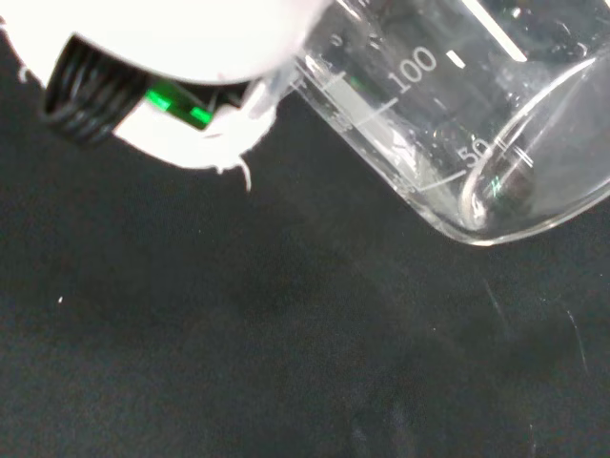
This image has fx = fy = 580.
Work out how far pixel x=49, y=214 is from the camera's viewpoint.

Around 23.3 cm.

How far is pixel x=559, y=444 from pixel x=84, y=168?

Around 23.0 cm.

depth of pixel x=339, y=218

Around 25.1 cm.

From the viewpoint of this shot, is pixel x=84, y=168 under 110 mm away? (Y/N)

N.

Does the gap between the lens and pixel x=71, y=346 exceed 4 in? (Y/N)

Y.

